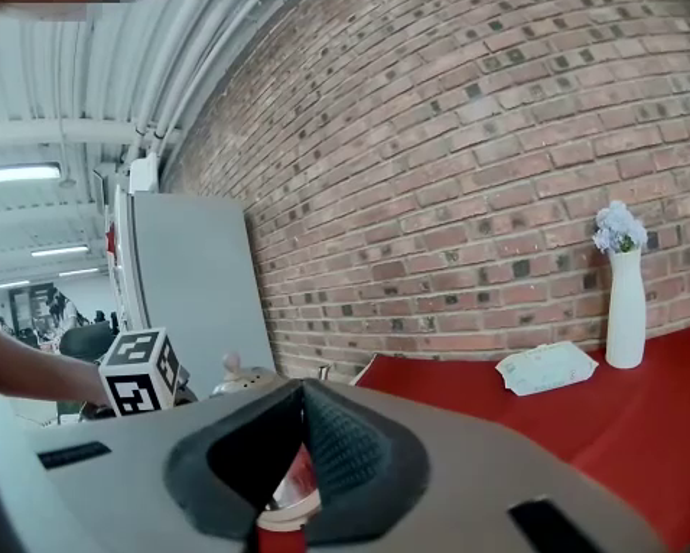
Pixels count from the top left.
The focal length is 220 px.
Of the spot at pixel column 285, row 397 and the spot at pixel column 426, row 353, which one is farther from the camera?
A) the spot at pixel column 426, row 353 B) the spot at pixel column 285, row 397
A)
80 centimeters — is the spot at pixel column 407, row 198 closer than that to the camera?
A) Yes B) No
A)
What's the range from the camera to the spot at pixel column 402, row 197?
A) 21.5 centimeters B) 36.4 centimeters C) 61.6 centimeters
C)
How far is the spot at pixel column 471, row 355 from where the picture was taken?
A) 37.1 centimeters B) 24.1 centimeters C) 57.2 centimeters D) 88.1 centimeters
C)
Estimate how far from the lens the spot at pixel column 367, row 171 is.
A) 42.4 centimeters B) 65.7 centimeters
B)
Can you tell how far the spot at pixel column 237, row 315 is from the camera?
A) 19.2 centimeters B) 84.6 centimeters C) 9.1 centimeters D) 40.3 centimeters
B)
